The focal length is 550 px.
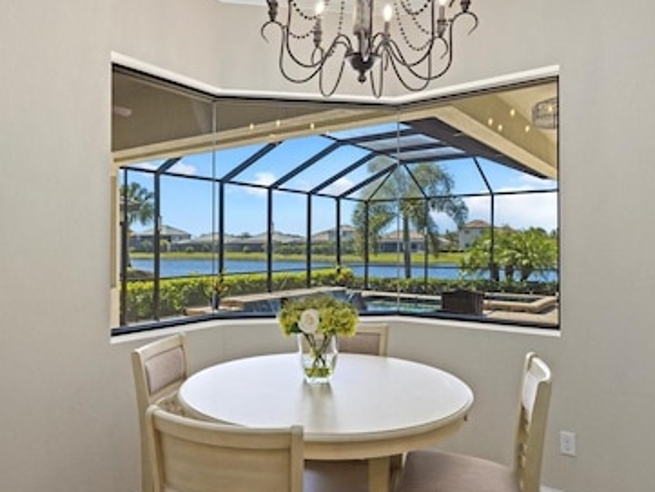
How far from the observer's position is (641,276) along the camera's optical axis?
2629mm

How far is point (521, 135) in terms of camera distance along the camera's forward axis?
10.2 feet

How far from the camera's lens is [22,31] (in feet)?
7.07

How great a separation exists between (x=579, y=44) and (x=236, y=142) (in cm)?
191

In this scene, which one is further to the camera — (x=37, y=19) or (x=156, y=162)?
(x=156, y=162)

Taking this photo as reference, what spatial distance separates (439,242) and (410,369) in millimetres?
1279

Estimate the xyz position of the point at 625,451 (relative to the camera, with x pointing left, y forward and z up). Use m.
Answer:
(-1.40, 2.66, -0.97)

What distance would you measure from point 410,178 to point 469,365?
119 cm

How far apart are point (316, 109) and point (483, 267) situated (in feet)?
4.62

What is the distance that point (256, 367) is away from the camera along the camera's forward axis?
7.68ft

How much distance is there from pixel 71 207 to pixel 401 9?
2240mm

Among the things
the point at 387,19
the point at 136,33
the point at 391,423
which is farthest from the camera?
the point at 136,33

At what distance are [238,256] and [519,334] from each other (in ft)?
5.46

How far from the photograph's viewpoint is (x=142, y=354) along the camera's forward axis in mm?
2046

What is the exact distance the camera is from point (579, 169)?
281 centimetres

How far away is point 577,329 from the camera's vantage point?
281 cm

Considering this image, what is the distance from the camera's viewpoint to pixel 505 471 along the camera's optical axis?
78.6 inches

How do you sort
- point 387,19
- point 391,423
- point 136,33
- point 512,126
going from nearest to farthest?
point 391,423
point 387,19
point 136,33
point 512,126

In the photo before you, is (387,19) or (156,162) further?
(156,162)

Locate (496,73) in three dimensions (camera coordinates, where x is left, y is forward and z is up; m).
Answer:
(-0.91, 3.06, 0.94)

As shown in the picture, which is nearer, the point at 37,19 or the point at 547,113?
the point at 37,19

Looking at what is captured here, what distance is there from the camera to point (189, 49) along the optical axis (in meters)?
2.96

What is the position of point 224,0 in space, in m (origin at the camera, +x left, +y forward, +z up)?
(0.59, 3.15, 1.40)
